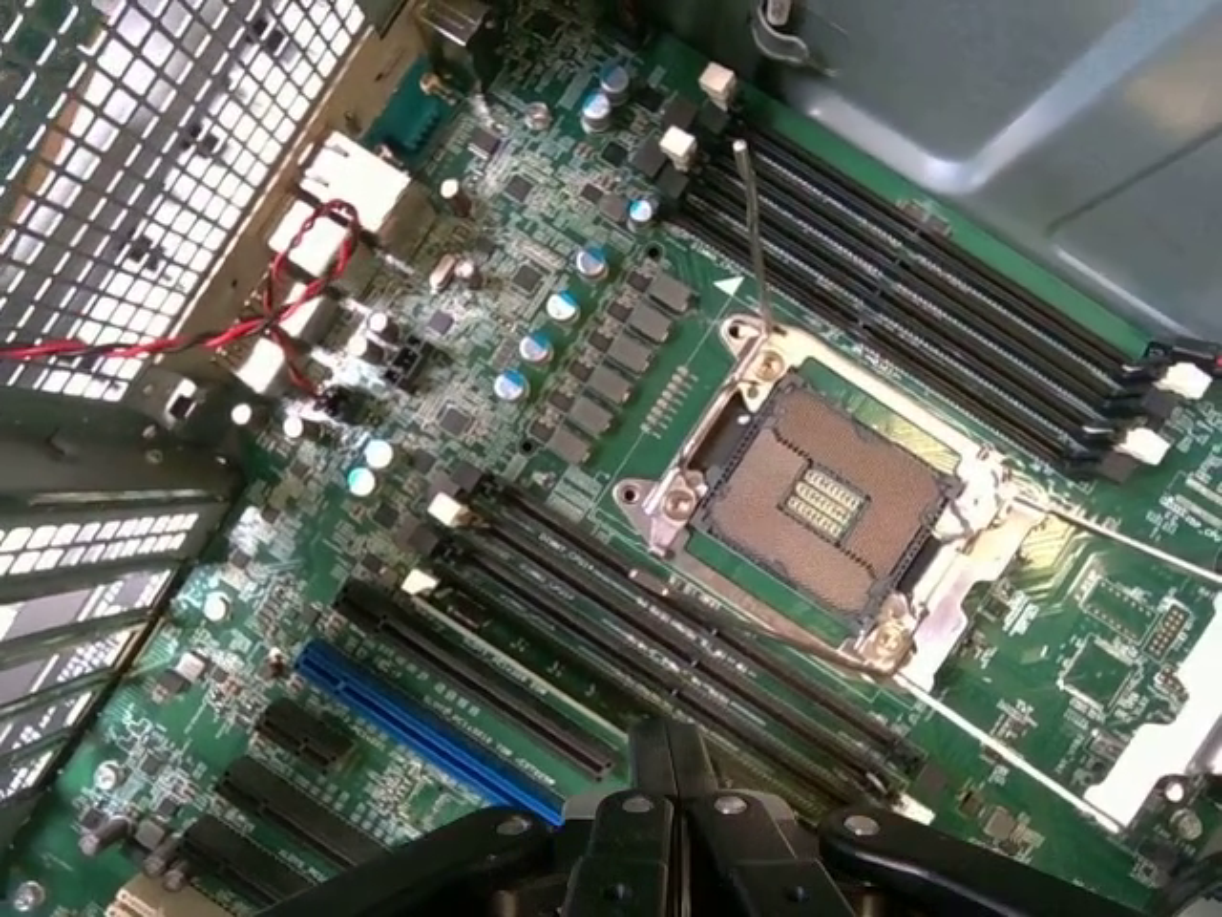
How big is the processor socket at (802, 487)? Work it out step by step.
Physical size ~ 5.8 cm
Endpoints: (740, 448), (914, 558)
Apparent size = sqrt((914 - 740)**2 + (558 - 448)**2) = 206 px
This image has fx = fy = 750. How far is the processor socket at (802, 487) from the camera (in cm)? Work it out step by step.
Depth = focal length * physical size / apparent size = 750 * 5.8 / 206 = 21.1 cm
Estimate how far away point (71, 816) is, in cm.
21.8
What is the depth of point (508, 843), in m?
0.094
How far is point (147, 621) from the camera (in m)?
0.216
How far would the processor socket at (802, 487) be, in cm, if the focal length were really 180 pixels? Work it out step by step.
Depth = focal length * physical size / apparent size = 180 * 5.8 / 206 = 5.1 cm
